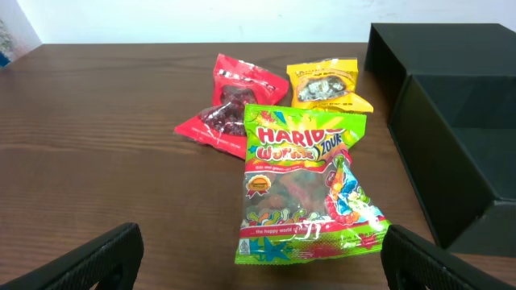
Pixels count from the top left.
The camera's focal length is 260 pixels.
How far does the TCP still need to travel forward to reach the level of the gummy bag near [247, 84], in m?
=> 0.289 metres forward.
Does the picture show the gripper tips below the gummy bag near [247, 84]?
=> Yes.
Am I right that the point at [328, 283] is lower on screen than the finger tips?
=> Yes.
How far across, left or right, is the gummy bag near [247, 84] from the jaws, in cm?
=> 1.6 centimetres to the left to line up with the gummy bag near [247, 84].
